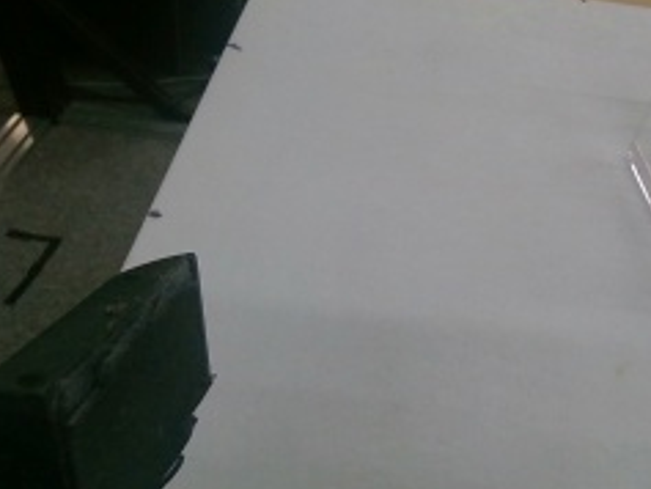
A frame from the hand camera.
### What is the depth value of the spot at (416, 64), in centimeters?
29.8 centimeters

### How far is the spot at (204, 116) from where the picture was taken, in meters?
0.255 meters

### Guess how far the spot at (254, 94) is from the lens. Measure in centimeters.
26.8 centimeters

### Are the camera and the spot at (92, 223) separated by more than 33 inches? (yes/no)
yes

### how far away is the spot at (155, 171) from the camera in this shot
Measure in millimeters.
1281 millimeters

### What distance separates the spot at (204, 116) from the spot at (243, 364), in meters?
0.125 meters

